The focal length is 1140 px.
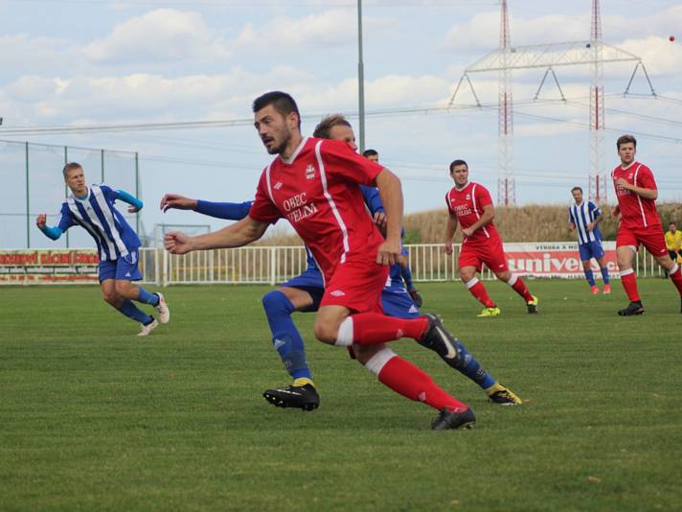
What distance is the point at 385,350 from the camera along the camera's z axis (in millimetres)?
5989

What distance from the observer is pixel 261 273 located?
3618 centimetres

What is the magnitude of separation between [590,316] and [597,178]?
36.5 m

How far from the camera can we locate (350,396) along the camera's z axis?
735 cm

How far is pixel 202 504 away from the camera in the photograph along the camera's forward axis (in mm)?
4186

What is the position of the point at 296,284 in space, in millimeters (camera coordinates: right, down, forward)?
(-291, 185, 7433)

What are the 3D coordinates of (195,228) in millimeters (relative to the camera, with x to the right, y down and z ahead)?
(-5306, -998, 41545)

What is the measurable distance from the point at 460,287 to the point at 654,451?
2470 cm

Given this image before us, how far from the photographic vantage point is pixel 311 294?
7394mm

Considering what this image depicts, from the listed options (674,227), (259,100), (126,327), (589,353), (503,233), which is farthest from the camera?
(503,233)

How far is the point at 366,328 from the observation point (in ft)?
18.9

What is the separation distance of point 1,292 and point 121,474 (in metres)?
26.9

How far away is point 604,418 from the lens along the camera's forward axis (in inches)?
239

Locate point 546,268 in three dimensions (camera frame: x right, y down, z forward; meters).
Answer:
(6.22, 0.39, 34.46)

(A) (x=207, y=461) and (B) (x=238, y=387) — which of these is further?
(B) (x=238, y=387)

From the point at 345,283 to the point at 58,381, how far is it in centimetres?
345

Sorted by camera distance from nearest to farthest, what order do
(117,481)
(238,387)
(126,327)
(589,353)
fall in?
1. (117,481)
2. (238,387)
3. (589,353)
4. (126,327)

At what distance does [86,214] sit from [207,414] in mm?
7249

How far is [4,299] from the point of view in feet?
82.6

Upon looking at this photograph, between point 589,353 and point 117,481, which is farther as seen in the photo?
point 589,353

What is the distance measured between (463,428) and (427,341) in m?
0.55

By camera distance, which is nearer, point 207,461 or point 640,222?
point 207,461

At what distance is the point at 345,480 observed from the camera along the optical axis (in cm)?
456
